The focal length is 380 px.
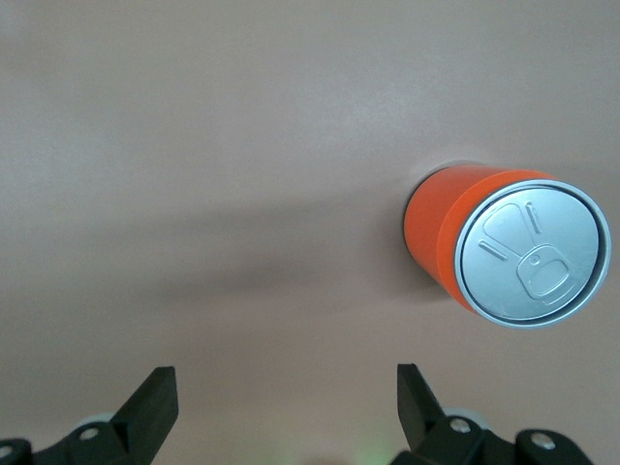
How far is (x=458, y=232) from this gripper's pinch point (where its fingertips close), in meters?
0.292

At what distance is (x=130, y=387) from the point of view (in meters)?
0.663

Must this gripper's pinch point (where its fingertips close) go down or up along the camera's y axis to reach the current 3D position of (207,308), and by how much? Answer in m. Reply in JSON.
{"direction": "down", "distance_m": 0.066}

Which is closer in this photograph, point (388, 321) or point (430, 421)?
point (430, 421)

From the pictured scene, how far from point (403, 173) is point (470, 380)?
0.382m

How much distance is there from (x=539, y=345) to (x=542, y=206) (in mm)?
367

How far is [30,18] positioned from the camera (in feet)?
1.762

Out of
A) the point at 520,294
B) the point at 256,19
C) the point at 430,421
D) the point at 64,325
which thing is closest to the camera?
the point at 430,421

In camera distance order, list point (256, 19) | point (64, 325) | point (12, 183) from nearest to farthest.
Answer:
point (256, 19), point (12, 183), point (64, 325)

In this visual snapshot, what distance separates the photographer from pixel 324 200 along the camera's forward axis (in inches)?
23.18

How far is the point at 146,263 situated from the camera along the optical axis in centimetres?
61.4

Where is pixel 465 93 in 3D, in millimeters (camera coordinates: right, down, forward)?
(227, -208, 552)

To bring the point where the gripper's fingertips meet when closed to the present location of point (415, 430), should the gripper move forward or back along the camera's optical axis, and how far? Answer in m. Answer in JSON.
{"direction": "back", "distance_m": 0.028}

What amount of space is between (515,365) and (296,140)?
533 mm

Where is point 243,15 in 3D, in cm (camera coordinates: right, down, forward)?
(-9.9, -31.3, 53.3)

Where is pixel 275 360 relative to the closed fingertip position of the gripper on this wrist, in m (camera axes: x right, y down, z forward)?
(-0.053, 0.160, 0.485)

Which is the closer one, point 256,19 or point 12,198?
point 256,19

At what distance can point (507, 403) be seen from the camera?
26.03 inches

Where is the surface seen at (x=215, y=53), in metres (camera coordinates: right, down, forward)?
(-0.142, -0.264, 0.545)

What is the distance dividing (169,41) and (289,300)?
0.436m

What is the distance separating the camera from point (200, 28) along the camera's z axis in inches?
21.16

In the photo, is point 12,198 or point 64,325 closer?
point 12,198

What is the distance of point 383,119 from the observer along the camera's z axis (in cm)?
56.2

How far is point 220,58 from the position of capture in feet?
1.792

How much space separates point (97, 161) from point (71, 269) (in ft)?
0.620

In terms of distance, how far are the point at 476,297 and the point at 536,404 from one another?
410mm

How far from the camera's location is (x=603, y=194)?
0.580 m
